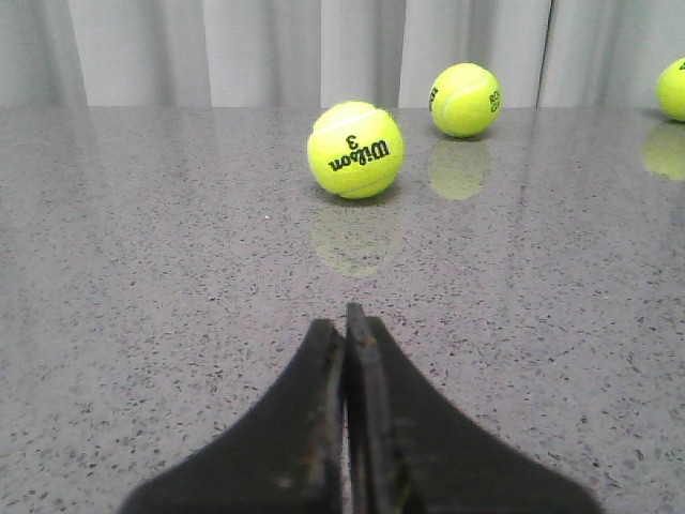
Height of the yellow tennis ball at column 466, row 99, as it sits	6.5 centimetres
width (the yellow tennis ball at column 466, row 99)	6.5 centimetres
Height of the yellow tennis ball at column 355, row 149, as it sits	6.6 centimetres
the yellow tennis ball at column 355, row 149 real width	6.6 centimetres
